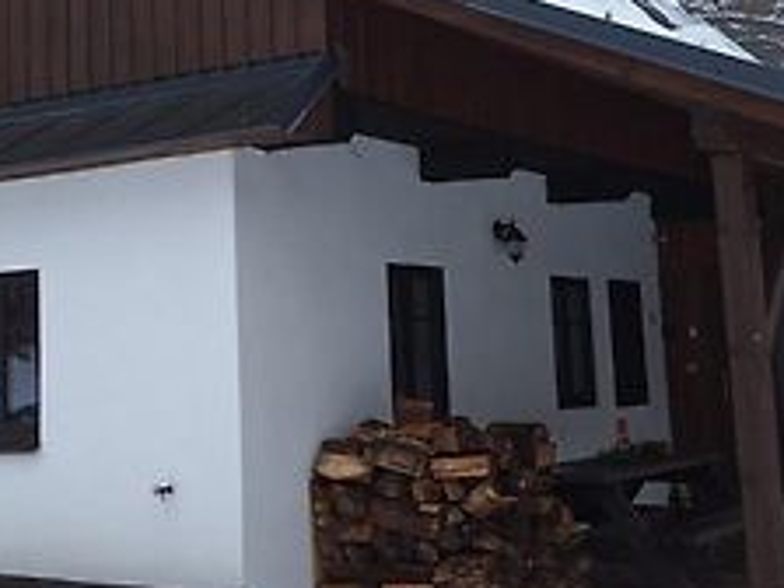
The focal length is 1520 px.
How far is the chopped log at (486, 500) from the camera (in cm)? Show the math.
Edges: (465, 513), (515, 496)
Real size ≈ 28.8 cm
Apparent size = √((515 - 465)² + (513 - 496)²) = 53 px
Depth = focal length × real size / apparent size = 1520 × 28.8 / 53 = 826.0 cm
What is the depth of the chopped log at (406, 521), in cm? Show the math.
Edges: (371, 513), (440, 524)
Real size ≈ 38.6 cm
Apparent size = √((440 - 371)² + (524 - 513)²) = 70 px
Depth = focal length × real size / apparent size = 1520 × 38.6 / 70 = 838.2 cm
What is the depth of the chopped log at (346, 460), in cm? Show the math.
Edges: (313, 468), (372, 468)
Real size ≈ 32.9 cm
Apparent size = 372 - 313 = 59 px
Depth = focal length × real size / apparent size = 1520 × 32.9 / 59 = 847.6 cm
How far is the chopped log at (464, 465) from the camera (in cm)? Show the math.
Edges: (428, 468), (492, 466)
Real size ≈ 34.4 cm
Apparent size = √((492 - 428)² + (468 - 466)²) = 64 px
Depth = focal length × real size / apparent size = 1520 × 34.4 / 64 = 817.0 cm
